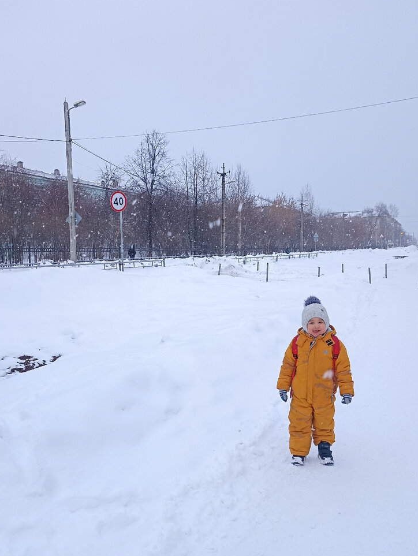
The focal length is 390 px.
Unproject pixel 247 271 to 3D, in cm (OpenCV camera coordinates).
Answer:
(259, -42, 2573)

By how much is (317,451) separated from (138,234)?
39515 millimetres

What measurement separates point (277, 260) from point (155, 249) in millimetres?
13306

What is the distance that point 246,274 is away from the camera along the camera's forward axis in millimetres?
24720

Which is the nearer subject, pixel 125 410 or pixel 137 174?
pixel 125 410

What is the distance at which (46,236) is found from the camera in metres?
37.5

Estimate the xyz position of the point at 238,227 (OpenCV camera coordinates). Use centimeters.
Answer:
(380, -640, 4948)

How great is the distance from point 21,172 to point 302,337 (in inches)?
1713

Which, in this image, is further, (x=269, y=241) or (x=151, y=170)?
(x=269, y=241)

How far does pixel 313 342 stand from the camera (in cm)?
374

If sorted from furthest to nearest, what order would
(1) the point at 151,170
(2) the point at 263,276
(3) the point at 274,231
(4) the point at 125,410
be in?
(3) the point at 274,231, (1) the point at 151,170, (2) the point at 263,276, (4) the point at 125,410

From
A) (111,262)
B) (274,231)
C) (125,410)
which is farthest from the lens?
(274,231)

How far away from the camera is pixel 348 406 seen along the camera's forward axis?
5.14 metres

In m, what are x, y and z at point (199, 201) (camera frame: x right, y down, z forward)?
(-1.09, -8.81, 45.03)

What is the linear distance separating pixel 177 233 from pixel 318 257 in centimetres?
1934

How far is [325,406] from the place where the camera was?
3.69 m

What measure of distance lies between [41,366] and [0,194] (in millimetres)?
32939

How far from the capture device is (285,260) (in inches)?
1694

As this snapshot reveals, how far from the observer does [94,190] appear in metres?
70.2

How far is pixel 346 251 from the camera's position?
74454 mm

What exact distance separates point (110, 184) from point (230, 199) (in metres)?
15.3

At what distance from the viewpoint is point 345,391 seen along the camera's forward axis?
141 inches

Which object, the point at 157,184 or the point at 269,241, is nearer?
the point at 157,184
